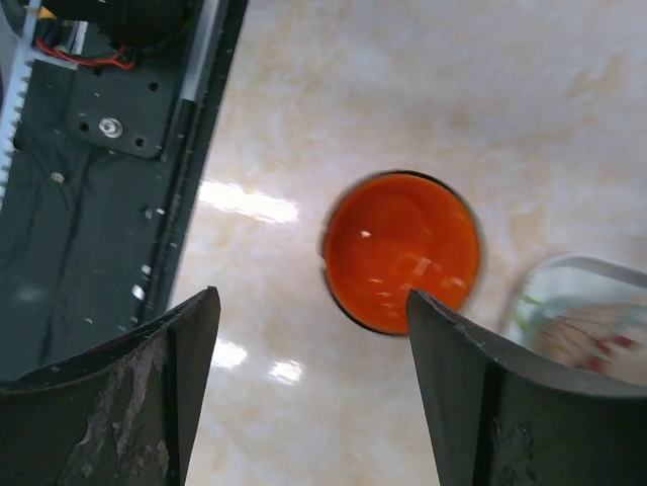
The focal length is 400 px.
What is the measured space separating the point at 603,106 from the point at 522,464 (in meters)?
0.313

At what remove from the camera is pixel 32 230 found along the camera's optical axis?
0.283 m

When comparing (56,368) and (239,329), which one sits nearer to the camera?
(56,368)

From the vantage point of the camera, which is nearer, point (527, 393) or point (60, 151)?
point (527, 393)

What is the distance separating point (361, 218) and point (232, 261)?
10.1cm

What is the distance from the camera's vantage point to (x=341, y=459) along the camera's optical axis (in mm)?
305

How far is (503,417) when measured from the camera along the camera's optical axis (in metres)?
0.074

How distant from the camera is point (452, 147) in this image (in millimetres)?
291

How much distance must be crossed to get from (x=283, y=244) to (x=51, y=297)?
0.175m

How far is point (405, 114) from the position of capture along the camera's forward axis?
289mm

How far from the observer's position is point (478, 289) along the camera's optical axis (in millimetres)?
298

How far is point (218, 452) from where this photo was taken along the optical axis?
11.95 inches

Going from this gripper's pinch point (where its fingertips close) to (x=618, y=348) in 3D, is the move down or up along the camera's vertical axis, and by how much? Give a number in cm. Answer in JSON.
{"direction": "down", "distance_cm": 3.1}

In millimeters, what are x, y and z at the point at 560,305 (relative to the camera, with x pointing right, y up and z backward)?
(174, -43, -288)

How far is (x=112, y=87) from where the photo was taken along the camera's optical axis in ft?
0.908

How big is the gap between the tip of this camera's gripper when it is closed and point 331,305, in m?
0.150

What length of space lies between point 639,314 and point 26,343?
398 mm

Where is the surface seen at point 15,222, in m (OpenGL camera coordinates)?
(-0.222, 0.017, -0.282)

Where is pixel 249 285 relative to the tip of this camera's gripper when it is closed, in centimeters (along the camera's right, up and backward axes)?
(-5.2, -0.9, -14.6)

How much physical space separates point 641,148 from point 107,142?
0.390m

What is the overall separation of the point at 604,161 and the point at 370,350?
0.225 metres

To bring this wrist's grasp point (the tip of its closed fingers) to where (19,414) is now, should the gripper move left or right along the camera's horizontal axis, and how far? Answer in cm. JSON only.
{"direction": "left", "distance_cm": 3.5}

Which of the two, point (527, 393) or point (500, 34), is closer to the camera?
point (527, 393)

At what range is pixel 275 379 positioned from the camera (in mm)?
300

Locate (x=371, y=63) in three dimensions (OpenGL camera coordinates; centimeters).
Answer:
(3.5, 13.3, -28.6)
